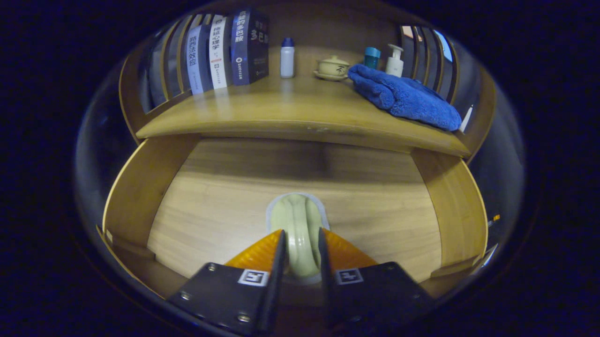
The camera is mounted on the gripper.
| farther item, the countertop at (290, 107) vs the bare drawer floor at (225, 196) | bare drawer floor |
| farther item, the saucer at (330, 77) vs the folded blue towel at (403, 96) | saucer |
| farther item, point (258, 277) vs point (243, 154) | point (243, 154) |
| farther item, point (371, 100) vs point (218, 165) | point (218, 165) |
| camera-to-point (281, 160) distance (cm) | 25.3 |
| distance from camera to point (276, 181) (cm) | 22.4 |
